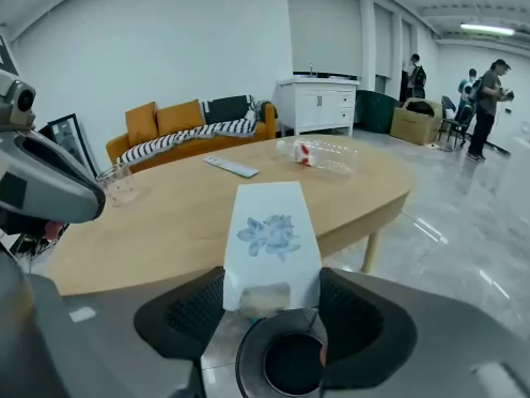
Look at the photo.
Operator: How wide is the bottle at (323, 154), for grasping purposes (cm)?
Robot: 6.5
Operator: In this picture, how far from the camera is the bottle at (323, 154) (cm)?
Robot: 36.5
